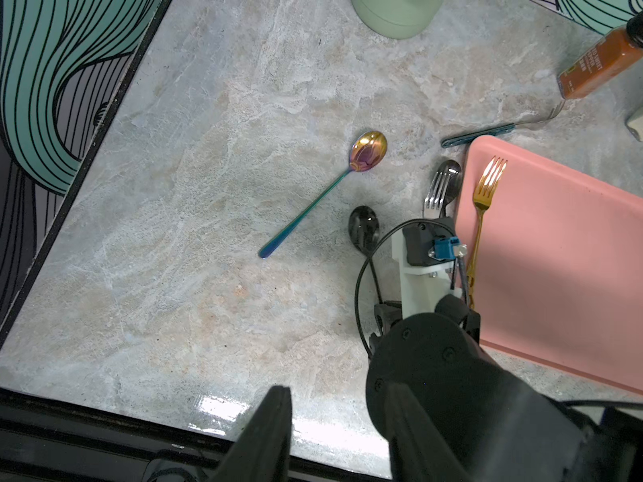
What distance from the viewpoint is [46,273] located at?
11.93 inches

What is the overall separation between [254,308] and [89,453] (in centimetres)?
19.2

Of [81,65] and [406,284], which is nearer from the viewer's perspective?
[406,284]

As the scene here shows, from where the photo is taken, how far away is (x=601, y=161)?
38.6cm

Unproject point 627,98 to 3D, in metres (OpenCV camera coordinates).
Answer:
(0.510, -0.223, 0.414)

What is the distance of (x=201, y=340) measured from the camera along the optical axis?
30.0 cm

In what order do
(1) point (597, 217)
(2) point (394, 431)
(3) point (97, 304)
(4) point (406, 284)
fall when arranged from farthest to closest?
(1) point (597, 217) → (3) point (97, 304) → (4) point (406, 284) → (2) point (394, 431)

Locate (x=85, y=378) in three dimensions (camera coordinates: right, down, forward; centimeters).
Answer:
(-23.5, 13.0, 28.7)

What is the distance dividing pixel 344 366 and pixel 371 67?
0.373 m

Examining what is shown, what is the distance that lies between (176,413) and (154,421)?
0.022 metres

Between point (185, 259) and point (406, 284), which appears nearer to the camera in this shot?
point (406, 284)

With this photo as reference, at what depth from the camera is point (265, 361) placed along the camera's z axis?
0.986 feet

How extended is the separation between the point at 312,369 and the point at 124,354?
0.195 metres

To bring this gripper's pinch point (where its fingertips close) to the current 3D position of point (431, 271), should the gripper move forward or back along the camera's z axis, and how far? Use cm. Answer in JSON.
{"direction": "forward", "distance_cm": 11.0}

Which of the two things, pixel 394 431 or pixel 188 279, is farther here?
pixel 188 279

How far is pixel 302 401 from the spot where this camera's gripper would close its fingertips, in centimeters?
23.3

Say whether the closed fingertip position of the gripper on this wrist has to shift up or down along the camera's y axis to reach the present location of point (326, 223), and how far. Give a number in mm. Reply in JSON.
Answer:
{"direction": "up", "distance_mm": 71}

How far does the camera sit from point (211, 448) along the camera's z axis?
0.920ft

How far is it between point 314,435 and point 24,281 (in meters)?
0.337

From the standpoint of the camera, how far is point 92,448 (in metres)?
0.273

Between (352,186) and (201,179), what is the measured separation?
0.182 metres

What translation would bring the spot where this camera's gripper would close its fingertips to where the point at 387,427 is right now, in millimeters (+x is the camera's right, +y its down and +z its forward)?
(17, 11, -1)

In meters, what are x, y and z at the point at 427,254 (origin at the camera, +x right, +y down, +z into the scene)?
(0.082, 0.010, 0.203)

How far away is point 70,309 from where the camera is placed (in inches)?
11.72

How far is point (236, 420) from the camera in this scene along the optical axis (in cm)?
28.9

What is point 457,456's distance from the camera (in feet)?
0.344

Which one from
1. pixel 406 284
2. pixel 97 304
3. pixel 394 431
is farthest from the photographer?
pixel 97 304
